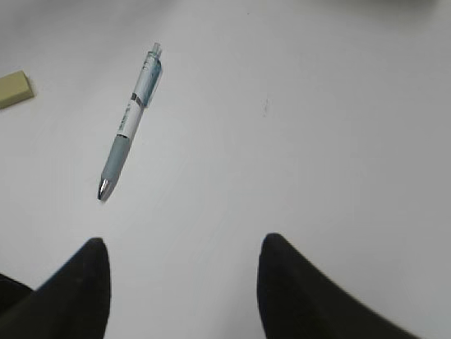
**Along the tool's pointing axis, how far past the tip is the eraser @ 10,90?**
237 millimeters

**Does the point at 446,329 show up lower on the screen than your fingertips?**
yes

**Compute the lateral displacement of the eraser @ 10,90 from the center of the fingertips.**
139 millimeters to the left

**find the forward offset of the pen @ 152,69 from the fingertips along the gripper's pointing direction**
254 millimeters

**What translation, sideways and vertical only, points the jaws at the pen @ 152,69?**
24 millimeters to the left and 18 millimeters up

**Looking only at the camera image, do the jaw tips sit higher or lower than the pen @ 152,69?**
lower

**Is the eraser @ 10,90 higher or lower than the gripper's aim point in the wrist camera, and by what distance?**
4 millimeters up

